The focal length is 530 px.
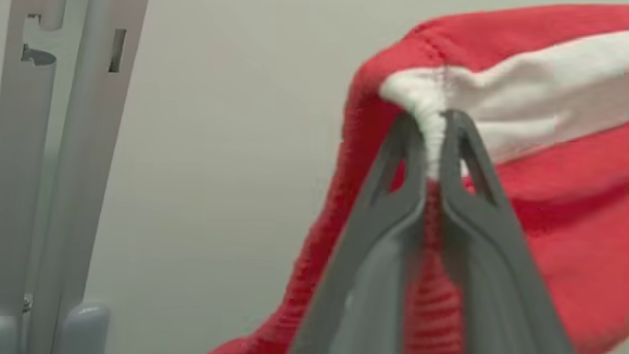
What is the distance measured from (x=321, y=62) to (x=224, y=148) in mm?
122

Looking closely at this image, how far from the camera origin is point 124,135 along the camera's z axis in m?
0.467

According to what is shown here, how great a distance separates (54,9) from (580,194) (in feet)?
1.252

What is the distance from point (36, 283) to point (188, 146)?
168 millimetres

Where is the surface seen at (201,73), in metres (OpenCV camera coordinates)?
(-0.094, -0.089, 0.468)

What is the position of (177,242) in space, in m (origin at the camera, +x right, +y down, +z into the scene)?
(-0.128, 0.061, 0.558)

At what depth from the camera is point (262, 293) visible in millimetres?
666

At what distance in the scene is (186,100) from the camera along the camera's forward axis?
47.5 cm

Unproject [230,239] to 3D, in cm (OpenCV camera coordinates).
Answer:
(-8.3, 6.2, 59.2)

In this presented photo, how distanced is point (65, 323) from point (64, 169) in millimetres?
161

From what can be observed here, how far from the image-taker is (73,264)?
20.27 inches

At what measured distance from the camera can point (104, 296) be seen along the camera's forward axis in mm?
549

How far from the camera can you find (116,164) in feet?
1.571

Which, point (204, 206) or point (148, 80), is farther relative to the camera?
point (204, 206)

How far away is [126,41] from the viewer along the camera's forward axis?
1.394 ft

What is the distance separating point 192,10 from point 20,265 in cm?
25.4

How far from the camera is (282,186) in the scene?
588 millimetres

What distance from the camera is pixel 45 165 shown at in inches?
17.88

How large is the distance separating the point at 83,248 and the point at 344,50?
11.50 inches
